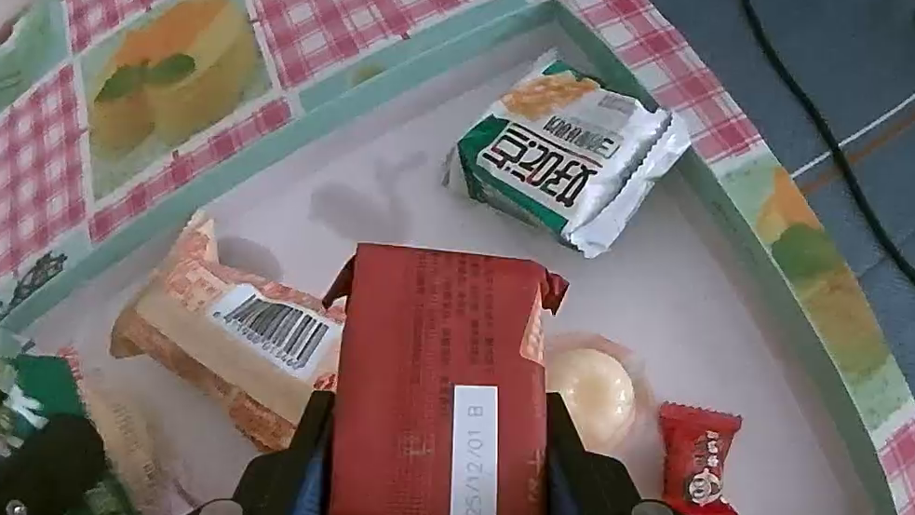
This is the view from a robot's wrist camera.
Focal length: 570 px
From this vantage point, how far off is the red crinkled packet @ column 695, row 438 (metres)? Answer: It's roughly 0.158m from the lens.
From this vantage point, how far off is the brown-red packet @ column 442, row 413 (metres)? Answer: It's roughly 0.100m from the lens.
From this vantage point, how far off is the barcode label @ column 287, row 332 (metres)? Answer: It's roughly 0.175m from the lens.
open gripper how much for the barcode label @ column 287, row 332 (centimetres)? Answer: I'd estimate 1.8cm.
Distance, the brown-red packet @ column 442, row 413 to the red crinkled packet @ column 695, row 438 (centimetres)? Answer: The distance is about 10.3cm.
